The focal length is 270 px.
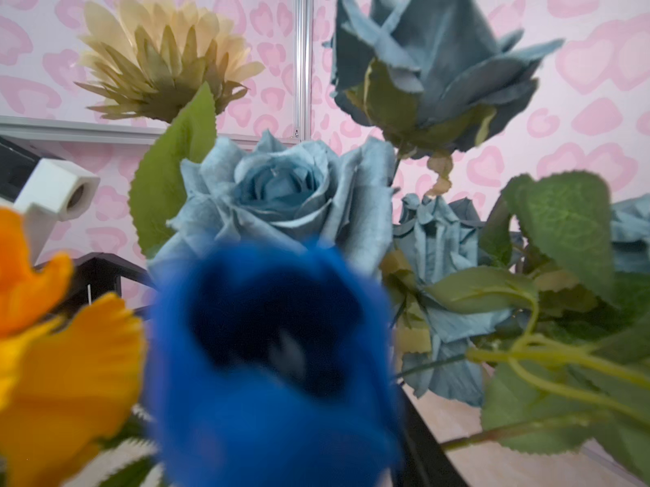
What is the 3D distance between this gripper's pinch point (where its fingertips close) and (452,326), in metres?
0.065

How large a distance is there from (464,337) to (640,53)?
451 mm

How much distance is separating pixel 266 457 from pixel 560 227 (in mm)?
100

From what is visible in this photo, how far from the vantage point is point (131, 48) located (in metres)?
0.144

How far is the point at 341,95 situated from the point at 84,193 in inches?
7.49

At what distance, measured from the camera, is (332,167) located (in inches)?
4.23

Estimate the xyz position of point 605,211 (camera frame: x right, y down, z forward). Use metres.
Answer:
(0.087, -0.009, 0.083)

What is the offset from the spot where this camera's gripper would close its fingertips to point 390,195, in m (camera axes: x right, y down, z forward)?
(0.024, -0.068, 0.007)

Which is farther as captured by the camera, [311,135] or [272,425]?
[311,135]

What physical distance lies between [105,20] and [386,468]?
0.692ft

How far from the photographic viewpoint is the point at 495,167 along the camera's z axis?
0.447 metres

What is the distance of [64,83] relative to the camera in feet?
1.519

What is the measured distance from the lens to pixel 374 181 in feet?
0.336

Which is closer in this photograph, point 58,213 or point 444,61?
point 444,61

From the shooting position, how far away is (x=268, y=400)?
6.7 centimetres

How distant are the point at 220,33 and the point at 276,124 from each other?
0.591 metres

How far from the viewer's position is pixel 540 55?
0.083 meters

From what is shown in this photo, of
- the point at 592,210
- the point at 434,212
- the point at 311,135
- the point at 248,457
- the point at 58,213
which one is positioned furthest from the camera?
the point at 311,135

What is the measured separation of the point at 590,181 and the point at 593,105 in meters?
0.414

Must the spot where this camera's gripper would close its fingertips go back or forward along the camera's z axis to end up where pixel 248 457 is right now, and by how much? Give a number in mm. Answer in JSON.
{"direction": "back", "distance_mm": 32}

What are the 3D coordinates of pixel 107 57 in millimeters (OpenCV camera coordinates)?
(-114, -91, 145)

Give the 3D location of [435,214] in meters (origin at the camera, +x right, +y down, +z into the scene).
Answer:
(0.053, -0.013, 0.129)

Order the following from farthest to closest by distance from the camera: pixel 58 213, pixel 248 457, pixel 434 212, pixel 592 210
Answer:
pixel 58 213 > pixel 434 212 > pixel 592 210 > pixel 248 457

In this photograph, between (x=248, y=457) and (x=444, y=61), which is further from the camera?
(x=444, y=61)

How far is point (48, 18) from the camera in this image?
1.431 feet

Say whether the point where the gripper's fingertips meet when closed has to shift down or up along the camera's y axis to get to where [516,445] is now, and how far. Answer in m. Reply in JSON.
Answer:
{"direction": "down", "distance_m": 0.018}

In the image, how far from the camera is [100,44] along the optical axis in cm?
14.1
